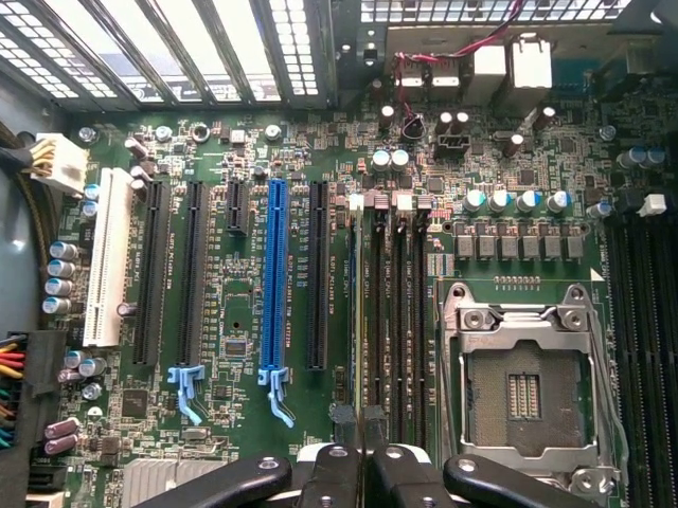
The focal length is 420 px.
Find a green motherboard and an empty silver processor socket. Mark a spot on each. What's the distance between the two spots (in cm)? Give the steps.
Green motherboard: at (228, 355), depth ≈ 20.1 cm
Empty silver processor socket: at (524, 386), depth ≈ 19.2 cm
Gap in the image plane ≈ 14.0 cm
Depth gap = 20.1 - 19.2 = 0.9 cm
Straight-line distance = sqrt(gap in the image plane^2 + depth gap^2) = sqrt(14.0^2 + 0.9^2) = 14.0 cm
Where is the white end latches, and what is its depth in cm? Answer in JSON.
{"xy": [357, 202], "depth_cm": 19.1}
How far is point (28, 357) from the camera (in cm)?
18.2
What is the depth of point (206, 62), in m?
0.186
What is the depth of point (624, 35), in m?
0.189
